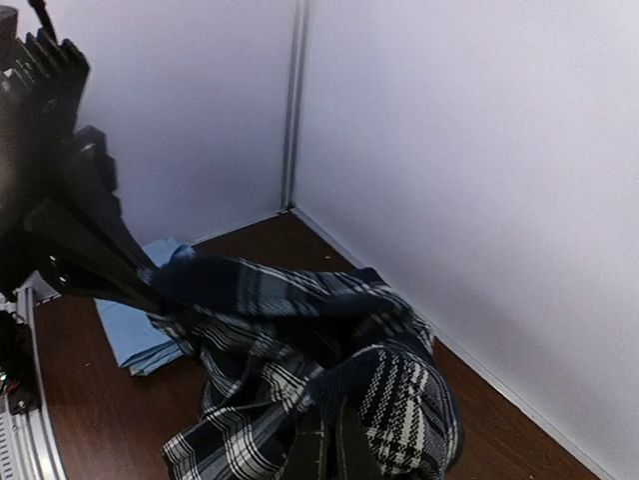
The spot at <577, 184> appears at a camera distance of 39 centimetres.
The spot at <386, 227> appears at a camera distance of 74 centimetres.
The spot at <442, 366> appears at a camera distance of 58 centimetres.
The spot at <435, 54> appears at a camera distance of 51 centimetres.
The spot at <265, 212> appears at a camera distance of 92 centimetres.
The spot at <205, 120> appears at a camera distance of 66 centimetres.
